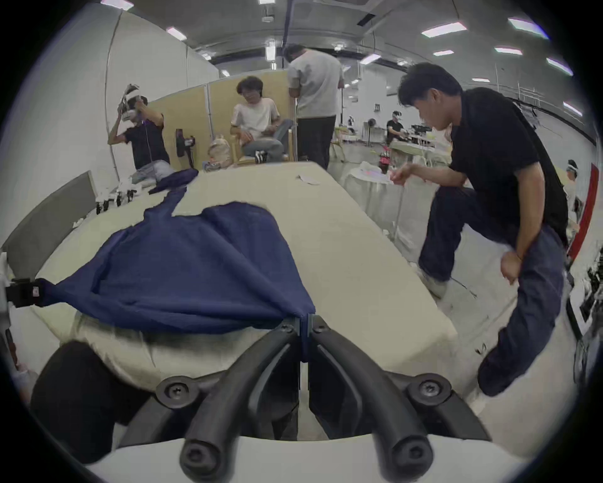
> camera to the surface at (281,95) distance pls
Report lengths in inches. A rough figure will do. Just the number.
59
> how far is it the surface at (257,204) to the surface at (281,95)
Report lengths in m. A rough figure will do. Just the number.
1.72
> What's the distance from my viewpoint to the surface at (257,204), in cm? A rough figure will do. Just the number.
55
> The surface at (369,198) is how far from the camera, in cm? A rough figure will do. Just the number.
90
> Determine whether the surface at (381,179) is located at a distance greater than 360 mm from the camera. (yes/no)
Yes
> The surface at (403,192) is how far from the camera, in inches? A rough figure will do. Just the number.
37
